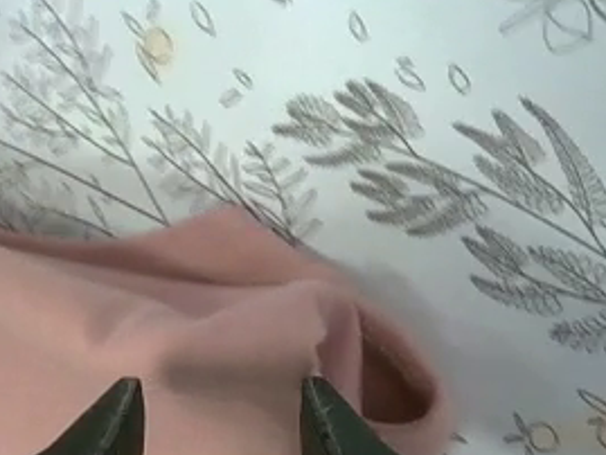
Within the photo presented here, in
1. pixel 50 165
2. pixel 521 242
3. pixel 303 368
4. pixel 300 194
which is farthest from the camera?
pixel 50 165

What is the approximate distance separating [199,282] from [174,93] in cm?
4.6

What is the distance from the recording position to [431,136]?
181mm

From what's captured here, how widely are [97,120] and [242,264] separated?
0.059 meters

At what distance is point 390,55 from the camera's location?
0.183 metres

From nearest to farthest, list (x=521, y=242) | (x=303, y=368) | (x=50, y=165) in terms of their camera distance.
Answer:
(x=303, y=368)
(x=521, y=242)
(x=50, y=165)

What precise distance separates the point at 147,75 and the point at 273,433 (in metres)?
0.098

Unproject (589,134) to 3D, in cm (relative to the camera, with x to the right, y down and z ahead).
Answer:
(5.1, -1.7, 16.5)

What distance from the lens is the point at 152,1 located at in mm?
213

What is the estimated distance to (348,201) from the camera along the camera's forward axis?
0.191 meters

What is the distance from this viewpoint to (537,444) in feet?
0.571

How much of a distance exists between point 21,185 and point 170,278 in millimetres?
64

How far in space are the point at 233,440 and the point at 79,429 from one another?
52 mm

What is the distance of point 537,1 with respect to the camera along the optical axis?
168mm

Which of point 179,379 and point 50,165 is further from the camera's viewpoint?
point 50,165

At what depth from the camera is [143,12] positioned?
214 mm

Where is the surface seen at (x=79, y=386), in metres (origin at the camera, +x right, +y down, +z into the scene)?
(-0.046, 0.033, 0.178)

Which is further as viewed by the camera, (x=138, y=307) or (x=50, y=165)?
(x=50, y=165)

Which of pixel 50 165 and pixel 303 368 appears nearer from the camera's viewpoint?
pixel 303 368

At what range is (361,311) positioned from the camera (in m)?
0.178

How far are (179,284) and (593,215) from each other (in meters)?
0.089

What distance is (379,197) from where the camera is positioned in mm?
187

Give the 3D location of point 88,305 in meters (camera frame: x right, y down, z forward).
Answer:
(-0.042, 0.015, 0.172)
